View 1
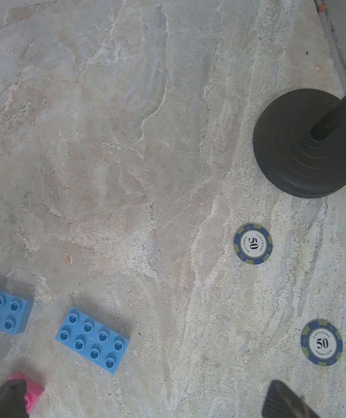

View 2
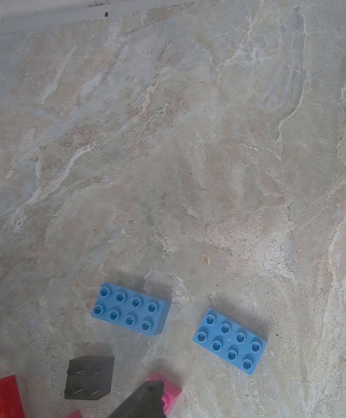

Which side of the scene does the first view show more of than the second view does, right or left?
right
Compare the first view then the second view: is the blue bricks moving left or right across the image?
right
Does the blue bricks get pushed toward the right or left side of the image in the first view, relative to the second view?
left
